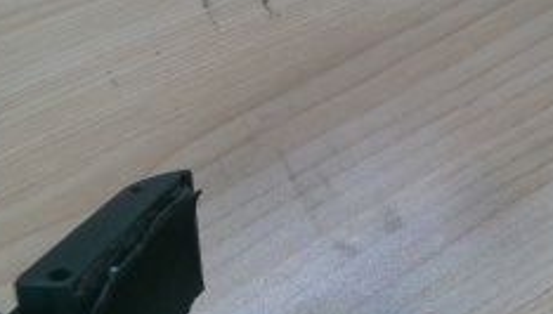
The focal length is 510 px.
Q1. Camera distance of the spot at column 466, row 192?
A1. About 15.2 centimeters.

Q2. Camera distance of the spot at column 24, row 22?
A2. About 22.1 centimeters.

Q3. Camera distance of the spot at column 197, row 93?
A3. About 18.9 centimeters.

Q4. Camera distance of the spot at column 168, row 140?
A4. About 18.2 centimeters.

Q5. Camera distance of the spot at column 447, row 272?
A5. About 14.3 centimeters.

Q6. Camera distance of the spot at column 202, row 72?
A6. About 19.3 centimeters.

